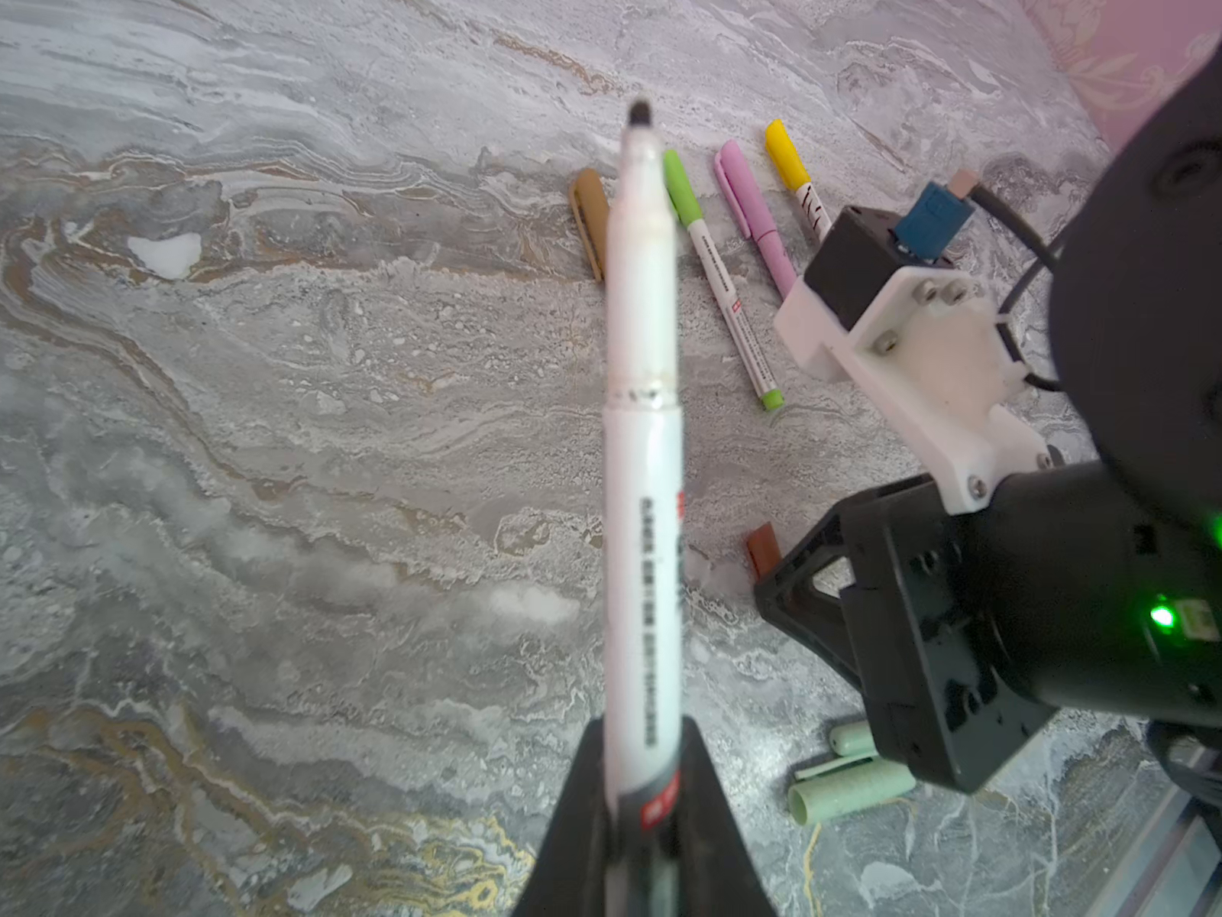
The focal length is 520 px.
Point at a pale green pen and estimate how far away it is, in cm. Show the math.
Position in the image: (760, 364)
Endpoints: (664, 155), (774, 409)
Size in the image = √((774 - 664)² + (409 - 155)²) = 277 px
True size ≈ 13.9 cm
Depth = focal length · true size / size in the image = 520 · 13.9 / 277 = 26.1 cm
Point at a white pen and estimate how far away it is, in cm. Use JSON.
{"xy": [643, 409], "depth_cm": 6.1}
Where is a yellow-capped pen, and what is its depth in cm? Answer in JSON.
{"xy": [780, 144], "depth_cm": 30.8}
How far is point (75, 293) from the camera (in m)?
0.174
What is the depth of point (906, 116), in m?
0.388
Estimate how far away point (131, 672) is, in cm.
15.2
